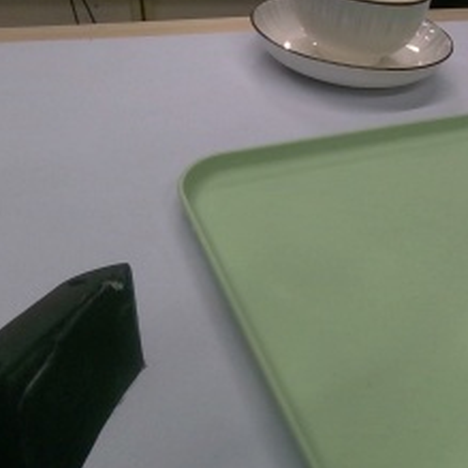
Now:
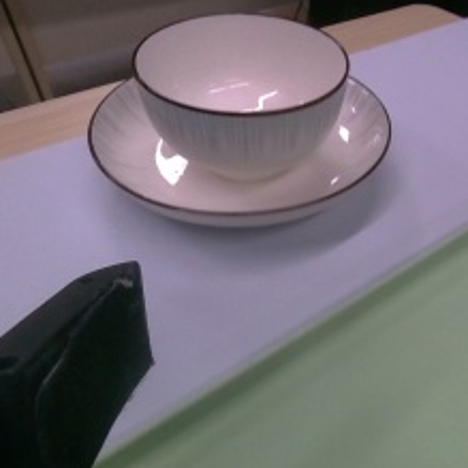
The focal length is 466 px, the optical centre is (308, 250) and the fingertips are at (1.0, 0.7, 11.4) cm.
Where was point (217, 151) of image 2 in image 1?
[339, 27]
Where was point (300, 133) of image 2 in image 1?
[393, 25]
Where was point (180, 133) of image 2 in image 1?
[319, 9]
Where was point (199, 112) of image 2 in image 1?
out of view
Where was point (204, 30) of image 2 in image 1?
out of view
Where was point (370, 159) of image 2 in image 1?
[439, 55]
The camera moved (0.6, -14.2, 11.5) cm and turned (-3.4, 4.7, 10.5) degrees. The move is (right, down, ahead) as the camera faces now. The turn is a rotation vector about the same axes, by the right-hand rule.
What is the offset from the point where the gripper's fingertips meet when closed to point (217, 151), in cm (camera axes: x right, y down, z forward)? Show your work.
Match in image 1: (339, 27)
Lens distortion: small
Without the rotation = (339, 27) rotated by (3.4, -4.7, -10.5) degrees = (256, -7)
Shift in y = -7 − 151 = -158 px
Pixels from centre = -7 − 250 = -257 px
Depth = (focal length × move down − pixels from centre × move ahead) ÷ shift = (466 × (-14.2) − (-257) × 11.5) ÷ (-158) = (-6617.2 − (-2955.5)) ÷ (-158) = -3661.7 ÷ (-158) = 23.2 cm
Right of the camera = (x − centre x) × depth ÷ focal length = (217 − 308) × 23.2 ÷ 466 = -4.5 cm
Down from the camera = (y − centre y) × depth ÷ focal length = (151 − 250) × 23.2 ÷ 466 = -4.9 cm
From the fingertips = (right, down, depth) − fingertips = (-4.5, -4.9, 23.2) − (1.0, 0.7, 11.4) = (-5.5, -5.6, 11.8) cm
Between the fingers? no
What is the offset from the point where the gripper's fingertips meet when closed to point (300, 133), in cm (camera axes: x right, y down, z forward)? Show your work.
Match in image 1: (393, 25)
Lens distortion: small
Without the rotation = (393, 25) rotated by (3.4, -4.7, -10.5) degrees = (310, -17)
Shift in y = -17 − 133 = -150 px
Pixels from centre = -17 − 250 = -267 px
Depth = (focal length × move down − pixels from centre × move ahead) ÷ shift = (466 × (-14.2) − (-267) × 11.5) ÷ (-150) = (-6617.2 − (-3070.5)) ÷ (-150) = -3546.7 ÷ (-150) = 23.6 cm
Right of the camera = (x − centre x) × depth ÷ focal length = (300 − 308) × 23.6 ÷ 466 = -0.4 cm
Down from the camera = (y − centre y) × depth ÷ focal length = (133 − 250) × 23.6 ÷ 466 = -5.9 cm
From the fingertips = (right, down, depth) − fingertips = (-0.4, -5.9, 23.6) − (1.0, 0.7, 11.4) = (-1.4, -6.6, 12.2) cm
Between the fingers? no
